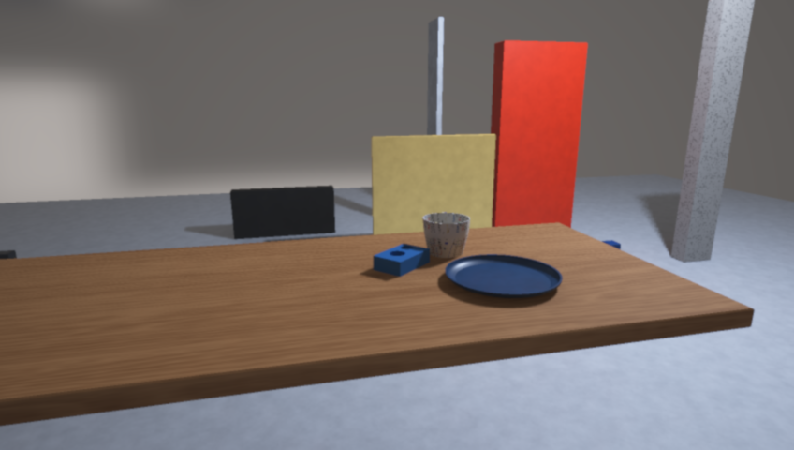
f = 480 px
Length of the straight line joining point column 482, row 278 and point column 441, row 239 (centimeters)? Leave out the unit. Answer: 13.2
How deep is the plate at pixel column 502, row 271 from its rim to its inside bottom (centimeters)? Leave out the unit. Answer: 1.2
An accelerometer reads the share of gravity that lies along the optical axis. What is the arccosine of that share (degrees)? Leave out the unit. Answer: 75
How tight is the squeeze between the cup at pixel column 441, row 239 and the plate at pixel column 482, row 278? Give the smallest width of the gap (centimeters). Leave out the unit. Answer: 4.0
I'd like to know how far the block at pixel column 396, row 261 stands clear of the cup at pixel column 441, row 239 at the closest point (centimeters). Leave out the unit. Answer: 2.7
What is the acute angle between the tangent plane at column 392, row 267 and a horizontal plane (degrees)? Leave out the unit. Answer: 90
